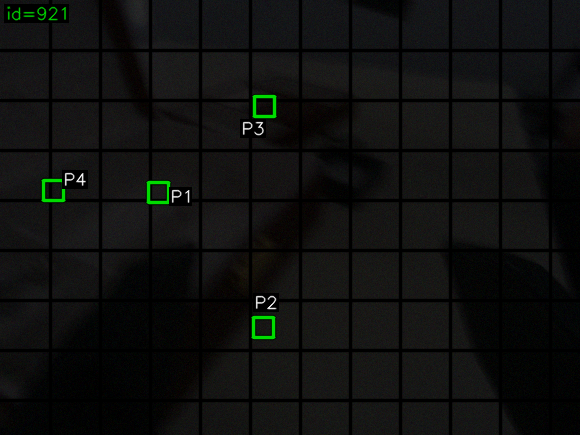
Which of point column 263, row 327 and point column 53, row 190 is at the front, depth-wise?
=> Point column 263, row 327
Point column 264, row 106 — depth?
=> 44.2cm
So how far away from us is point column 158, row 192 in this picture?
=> 32.3cm
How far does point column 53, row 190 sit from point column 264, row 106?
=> 26.0cm
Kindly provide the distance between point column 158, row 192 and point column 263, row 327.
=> 17.2cm
